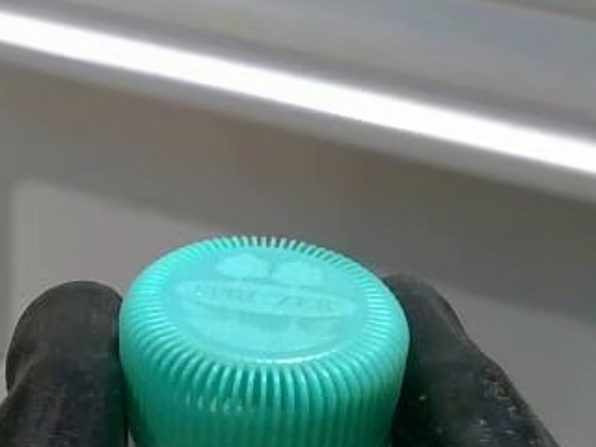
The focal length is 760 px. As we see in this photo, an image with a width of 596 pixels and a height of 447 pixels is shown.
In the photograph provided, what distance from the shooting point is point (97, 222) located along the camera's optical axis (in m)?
0.323

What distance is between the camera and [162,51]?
240mm

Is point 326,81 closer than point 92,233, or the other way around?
point 326,81

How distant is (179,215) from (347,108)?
107 mm

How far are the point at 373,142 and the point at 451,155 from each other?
2.2cm

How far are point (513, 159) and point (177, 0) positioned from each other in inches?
5.23

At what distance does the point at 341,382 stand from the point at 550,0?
0.152m

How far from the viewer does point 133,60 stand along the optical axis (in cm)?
23.8

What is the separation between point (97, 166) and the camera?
30.9 cm

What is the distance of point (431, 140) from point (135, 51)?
95mm

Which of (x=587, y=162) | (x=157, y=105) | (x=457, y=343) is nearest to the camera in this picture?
(x=457, y=343)

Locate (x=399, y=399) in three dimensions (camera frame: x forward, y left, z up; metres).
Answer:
(0.078, -0.010, -0.018)

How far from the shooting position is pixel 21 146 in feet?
1.025

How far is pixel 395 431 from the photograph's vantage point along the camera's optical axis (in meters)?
0.078

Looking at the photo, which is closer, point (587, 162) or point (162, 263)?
point (162, 263)

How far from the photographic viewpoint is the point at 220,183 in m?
0.297

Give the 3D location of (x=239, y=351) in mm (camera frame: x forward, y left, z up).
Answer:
(71, 6, -12)

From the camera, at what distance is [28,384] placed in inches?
2.67

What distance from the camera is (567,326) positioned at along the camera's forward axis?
288 mm

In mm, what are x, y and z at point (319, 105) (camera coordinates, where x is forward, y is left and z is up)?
(231, -6, 35)

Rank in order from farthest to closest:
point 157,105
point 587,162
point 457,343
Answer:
1. point 157,105
2. point 587,162
3. point 457,343

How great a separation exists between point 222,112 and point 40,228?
13.8 centimetres

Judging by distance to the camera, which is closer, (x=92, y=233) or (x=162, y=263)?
(x=162, y=263)
